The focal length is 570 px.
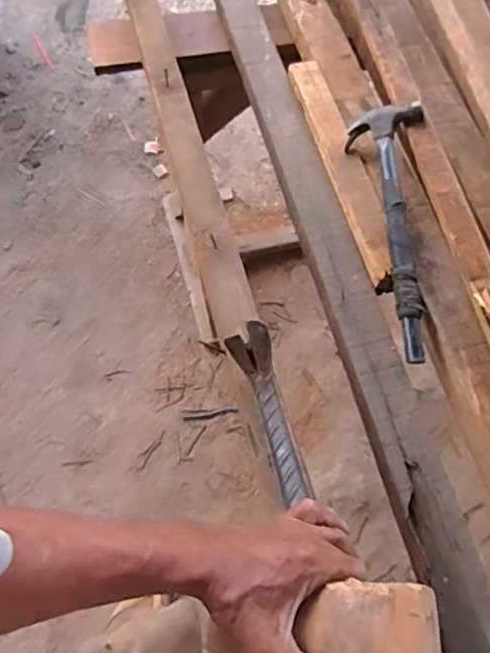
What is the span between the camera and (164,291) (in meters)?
1.572

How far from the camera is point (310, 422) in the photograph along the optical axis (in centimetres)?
145.1

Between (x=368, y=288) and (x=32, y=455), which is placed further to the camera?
(x=32, y=455)

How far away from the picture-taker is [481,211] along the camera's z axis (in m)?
0.720

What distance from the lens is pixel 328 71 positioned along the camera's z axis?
0.825m

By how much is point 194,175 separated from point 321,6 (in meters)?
0.412

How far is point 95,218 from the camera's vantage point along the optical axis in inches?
65.57

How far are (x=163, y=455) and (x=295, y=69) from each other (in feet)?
3.087

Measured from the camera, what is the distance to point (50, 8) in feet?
6.439

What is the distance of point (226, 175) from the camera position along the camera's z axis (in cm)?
172.5

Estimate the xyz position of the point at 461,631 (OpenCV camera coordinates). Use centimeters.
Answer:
(20.8, 28.7, 60.6)

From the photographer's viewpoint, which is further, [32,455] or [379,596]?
[32,455]

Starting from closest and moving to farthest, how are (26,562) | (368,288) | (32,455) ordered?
1. (26,562)
2. (368,288)
3. (32,455)

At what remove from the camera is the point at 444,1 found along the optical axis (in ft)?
2.665

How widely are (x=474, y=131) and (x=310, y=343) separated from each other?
834 mm

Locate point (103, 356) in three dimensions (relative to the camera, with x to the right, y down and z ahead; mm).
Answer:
(-367, 68, 1514)

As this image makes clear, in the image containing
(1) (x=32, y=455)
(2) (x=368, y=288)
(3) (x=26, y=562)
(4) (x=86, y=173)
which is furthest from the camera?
(4) (x=86, y=173)

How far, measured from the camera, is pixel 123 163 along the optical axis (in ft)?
5.666

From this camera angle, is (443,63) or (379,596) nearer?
(379,596)

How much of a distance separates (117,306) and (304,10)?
3.068ft

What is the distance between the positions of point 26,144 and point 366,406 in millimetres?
1493

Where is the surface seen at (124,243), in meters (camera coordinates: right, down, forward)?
(-0.350, -0.244, 1.632)

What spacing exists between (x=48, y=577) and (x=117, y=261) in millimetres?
1260
